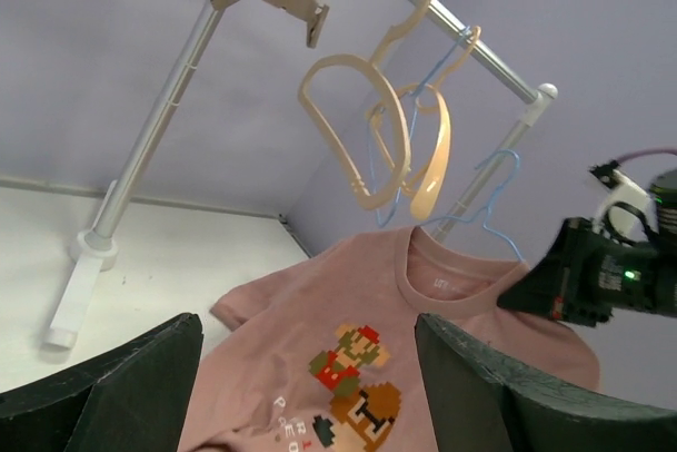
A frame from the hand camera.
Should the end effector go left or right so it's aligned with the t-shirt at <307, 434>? left
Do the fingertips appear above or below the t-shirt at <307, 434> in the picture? above
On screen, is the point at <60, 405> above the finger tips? no
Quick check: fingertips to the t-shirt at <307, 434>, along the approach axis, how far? 0.093 meters
